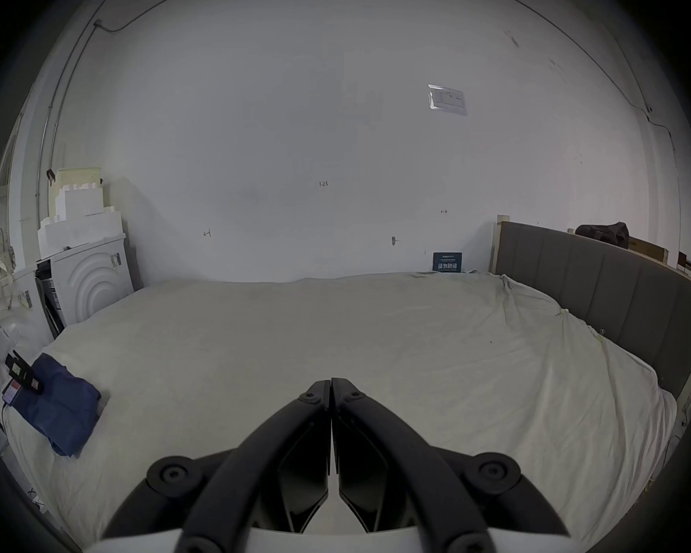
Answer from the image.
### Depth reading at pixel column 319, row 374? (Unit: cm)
~43.2 centimetres

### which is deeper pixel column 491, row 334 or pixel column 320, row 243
pixel column 320, row 243

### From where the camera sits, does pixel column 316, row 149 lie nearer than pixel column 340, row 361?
no

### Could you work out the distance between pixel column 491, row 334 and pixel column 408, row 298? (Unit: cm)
~32.8 centimetres

